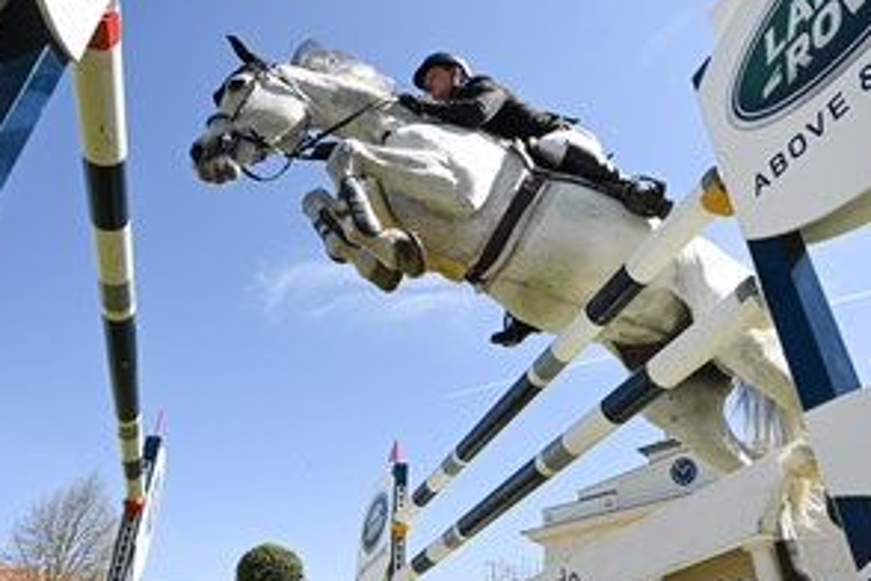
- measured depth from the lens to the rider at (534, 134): 9.0ft
